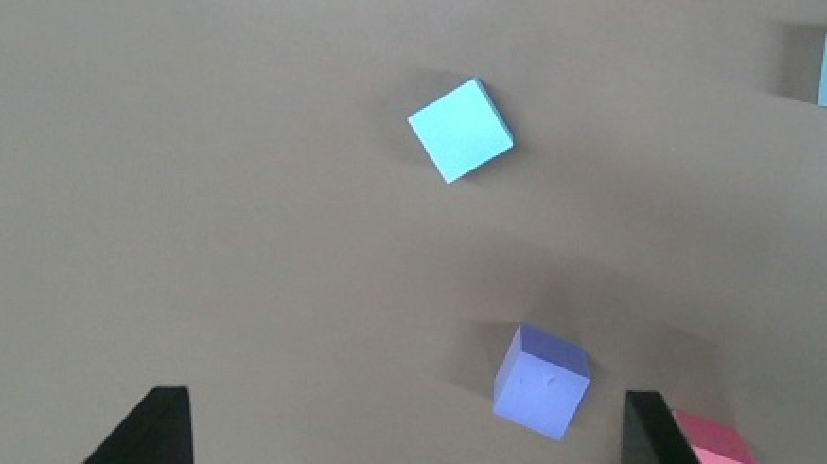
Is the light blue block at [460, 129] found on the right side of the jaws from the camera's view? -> yes
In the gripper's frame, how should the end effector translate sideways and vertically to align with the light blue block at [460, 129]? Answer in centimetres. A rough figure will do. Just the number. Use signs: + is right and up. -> 2, 5
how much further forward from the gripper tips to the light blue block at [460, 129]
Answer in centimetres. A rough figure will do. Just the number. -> 41
